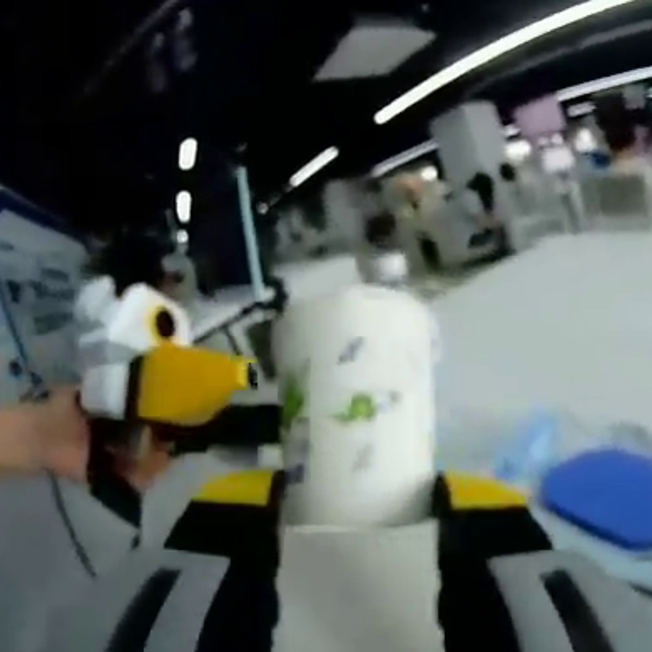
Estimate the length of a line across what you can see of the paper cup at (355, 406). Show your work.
Physical size ~ 5.0 cm
Edges: (283, 406), (433, 406)
Apparent size = 433 - 283 = 150 px
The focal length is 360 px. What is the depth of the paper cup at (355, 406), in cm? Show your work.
Depth = focal length * physical size / apparent size = 360 * 5.0 / 150 = 12.0 cm
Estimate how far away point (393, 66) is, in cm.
296.8
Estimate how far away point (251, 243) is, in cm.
61.5
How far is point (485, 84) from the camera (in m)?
4.132
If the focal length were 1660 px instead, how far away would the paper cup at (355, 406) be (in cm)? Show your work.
Depth = focal length * physical size / apparent size = 1660 * 5.0 / 150 = 55.3 cm
